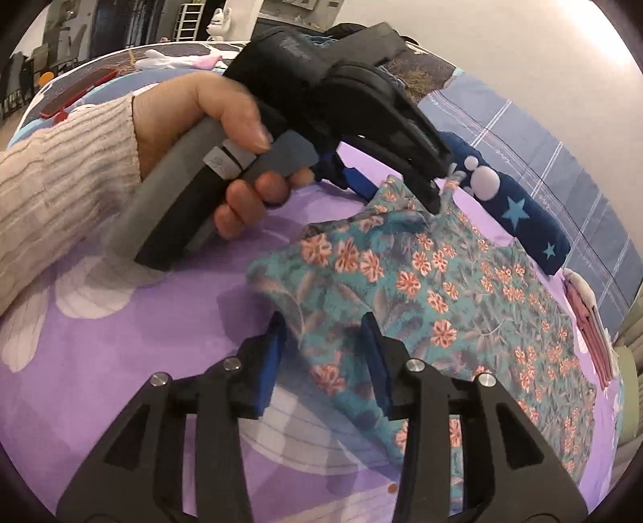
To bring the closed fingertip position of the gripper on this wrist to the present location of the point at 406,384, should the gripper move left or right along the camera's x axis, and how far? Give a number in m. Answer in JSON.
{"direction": "right", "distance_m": 0.027}

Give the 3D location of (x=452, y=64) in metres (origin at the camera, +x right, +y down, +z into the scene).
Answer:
(0.638, -0.931, 0.809)

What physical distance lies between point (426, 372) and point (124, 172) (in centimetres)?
15.6

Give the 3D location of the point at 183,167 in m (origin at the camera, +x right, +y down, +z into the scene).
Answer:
(-0.062, -0.039, 0.094)

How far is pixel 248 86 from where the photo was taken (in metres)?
0.098

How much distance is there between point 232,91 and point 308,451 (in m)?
0.164

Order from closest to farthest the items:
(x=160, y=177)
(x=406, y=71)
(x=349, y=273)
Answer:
1. (x=160, y=177)
2. (x=349, y=273)
3. (x=406, y=71)

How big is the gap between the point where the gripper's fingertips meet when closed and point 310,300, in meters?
0.021

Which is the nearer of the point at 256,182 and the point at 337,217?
the point at 256,182

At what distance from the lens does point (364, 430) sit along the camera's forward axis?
0.305 ft

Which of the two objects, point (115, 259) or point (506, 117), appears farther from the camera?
point (506, 117)

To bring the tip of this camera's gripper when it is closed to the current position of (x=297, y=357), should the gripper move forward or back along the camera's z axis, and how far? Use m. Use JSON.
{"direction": "back", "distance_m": 0.019}

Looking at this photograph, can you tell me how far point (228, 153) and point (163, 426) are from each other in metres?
0.112

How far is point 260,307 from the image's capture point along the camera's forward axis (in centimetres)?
12.2

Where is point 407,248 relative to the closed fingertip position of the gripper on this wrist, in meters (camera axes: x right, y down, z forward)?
(0.060, -0.041, 0.040)

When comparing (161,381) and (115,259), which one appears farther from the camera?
(115,259)

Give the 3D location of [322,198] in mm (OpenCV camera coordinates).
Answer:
(0, -48, 202)

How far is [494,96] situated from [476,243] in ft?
3.470

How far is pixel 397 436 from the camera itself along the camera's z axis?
9.0cm

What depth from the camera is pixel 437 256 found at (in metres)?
0.185

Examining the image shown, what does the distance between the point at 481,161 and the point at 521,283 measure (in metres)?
0.257

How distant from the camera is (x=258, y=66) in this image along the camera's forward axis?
0.279 feet

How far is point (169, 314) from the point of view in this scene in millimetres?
101

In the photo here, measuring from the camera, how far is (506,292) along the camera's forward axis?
20.3 cm

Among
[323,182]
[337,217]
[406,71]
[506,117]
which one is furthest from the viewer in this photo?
[406,71]

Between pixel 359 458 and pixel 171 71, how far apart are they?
0.526 metres

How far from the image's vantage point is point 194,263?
0.125 metres
